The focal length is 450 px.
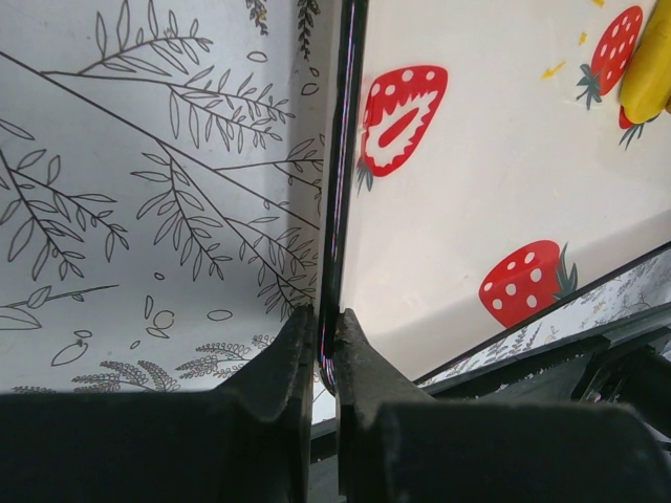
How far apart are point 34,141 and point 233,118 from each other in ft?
0.14

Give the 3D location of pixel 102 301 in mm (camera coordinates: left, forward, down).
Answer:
(57, 109, 12)

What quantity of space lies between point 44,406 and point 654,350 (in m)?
0.53

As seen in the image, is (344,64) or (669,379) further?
(669,379)

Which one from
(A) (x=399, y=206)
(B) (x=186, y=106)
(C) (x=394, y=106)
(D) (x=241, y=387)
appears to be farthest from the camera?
(A) (x=399, y=206)

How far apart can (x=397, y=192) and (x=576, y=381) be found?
0.33 meters

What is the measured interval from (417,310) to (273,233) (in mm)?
85

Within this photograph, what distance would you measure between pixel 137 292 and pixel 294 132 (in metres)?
0.06

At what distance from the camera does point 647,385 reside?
16.24 inches

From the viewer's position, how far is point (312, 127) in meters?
0.12

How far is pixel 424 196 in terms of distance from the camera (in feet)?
0.52

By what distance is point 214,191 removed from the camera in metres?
0.11

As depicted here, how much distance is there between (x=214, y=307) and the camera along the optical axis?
5.10 inches

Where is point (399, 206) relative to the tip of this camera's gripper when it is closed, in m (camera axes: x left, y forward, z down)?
(-0.027, 0.006, -0.036)

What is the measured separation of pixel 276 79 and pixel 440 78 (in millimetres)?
56

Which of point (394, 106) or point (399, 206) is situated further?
point (399, 206)

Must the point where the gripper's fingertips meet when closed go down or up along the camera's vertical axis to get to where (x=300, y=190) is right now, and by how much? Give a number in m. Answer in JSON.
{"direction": "up", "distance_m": 0.038}

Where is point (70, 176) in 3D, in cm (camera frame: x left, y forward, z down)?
(5.5, 9.3, -1.6)

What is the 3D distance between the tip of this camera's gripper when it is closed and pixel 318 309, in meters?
0.005

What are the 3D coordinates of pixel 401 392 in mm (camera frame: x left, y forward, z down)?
(-11, 78, 25)

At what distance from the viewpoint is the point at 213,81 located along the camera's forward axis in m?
0.10

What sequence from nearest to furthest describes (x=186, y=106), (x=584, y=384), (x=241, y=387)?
(x=241, y=387), (x=186, y=106), (x=584, y=384)

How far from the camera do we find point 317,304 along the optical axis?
143 millimetres

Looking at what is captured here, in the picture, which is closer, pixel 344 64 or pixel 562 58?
pixel 344 64

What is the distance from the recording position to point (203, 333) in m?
0.13

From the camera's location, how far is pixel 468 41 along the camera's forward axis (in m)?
0.14

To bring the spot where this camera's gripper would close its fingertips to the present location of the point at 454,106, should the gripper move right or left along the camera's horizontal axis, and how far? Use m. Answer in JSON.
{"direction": "right", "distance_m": 0.043}
